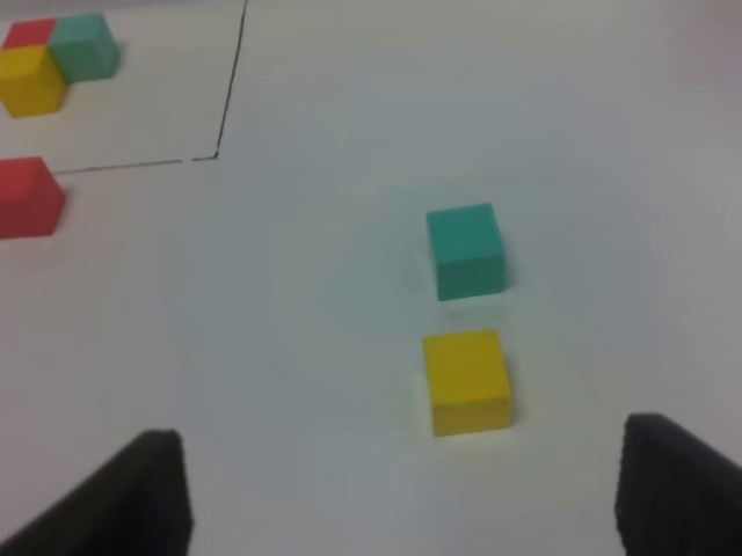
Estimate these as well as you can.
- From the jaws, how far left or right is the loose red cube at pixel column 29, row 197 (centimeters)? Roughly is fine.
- Left 20 cm.
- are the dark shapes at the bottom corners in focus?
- no, they're quite blurry compared with the blocks.
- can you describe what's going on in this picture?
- a few coloured blocks sit on a pale, plain surface, with a teal one and a yellow one near the middle. at the upper left there's a red block by the edge and a small group of red, teal and yellow blocks behind a thin black line. two dark gripper fingers poke in at the bottom corners.
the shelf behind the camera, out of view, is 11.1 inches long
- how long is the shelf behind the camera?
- 11.1 inches
